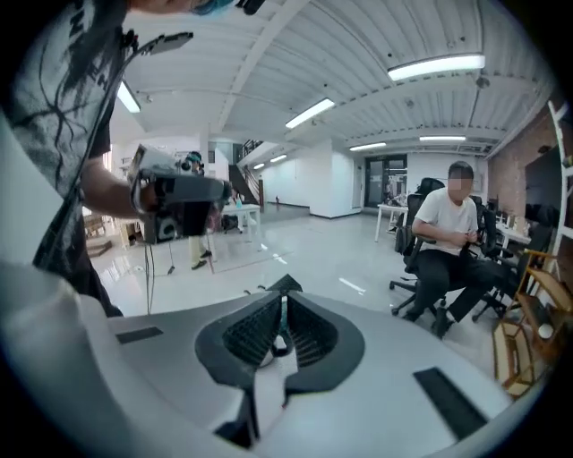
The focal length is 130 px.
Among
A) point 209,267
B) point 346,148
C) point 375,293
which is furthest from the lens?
point 346,148

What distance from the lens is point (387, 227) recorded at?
3437 mm

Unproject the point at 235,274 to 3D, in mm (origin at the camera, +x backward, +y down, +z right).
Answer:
(-1605, 625, -628)

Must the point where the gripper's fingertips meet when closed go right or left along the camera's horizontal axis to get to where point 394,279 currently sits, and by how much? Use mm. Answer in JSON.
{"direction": "right", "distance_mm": 1360}

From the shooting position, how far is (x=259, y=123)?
3083 millimetres

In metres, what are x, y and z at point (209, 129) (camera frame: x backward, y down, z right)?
(-2.806, -2.523, -1.967)

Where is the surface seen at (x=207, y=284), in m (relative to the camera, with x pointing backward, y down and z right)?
(-1.361, 0.692, -0.892)

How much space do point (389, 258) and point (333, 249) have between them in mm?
940

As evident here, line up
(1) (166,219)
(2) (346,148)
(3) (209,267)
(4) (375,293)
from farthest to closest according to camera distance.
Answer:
1. (2) (346,148)
2. (3) (209,267)
3. (4) (375,293)
4. (1) (166,219)

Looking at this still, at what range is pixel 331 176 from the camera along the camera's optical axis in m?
4.305

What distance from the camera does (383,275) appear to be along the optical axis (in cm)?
141.8

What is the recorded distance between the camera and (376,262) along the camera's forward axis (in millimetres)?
1734

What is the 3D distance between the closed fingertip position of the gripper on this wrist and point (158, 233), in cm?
16.1

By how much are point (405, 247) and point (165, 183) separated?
2.872 metres

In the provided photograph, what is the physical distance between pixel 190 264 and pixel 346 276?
86.69 inches

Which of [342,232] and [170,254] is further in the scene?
[342,232]

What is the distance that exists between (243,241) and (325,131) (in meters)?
4.001

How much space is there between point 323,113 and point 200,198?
3662mm

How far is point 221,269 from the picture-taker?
5.528 feet

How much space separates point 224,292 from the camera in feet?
4.155

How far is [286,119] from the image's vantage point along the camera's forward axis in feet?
9.601

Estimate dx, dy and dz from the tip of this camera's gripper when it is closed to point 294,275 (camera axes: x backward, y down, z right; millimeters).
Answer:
(-1488, 561, 129)

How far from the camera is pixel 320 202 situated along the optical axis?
4.881 metres

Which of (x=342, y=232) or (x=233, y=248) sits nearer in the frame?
(x=233, y=248)

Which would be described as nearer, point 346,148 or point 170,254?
point 170,254

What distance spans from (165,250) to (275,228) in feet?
8.587

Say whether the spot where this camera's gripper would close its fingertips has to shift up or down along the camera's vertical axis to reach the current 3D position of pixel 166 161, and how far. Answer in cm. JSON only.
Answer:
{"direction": "up", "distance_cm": 14.4}
